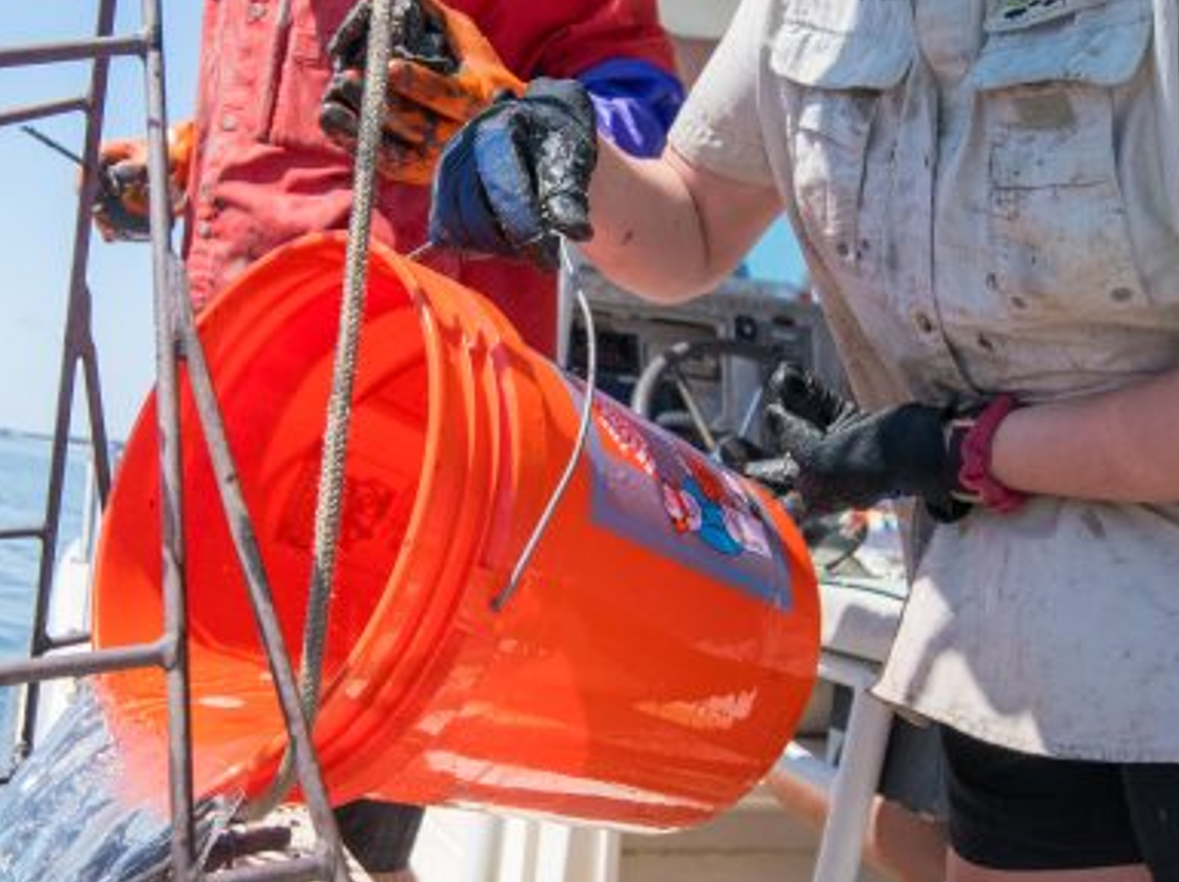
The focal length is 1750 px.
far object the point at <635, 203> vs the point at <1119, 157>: The point at <635, 203>.
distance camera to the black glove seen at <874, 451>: 88.8 cm.
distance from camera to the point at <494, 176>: 93.7 cm.
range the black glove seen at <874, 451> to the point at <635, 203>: 21.9 cm.
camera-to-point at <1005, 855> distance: 88.9 cm.
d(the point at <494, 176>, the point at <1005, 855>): 44.1 cm.
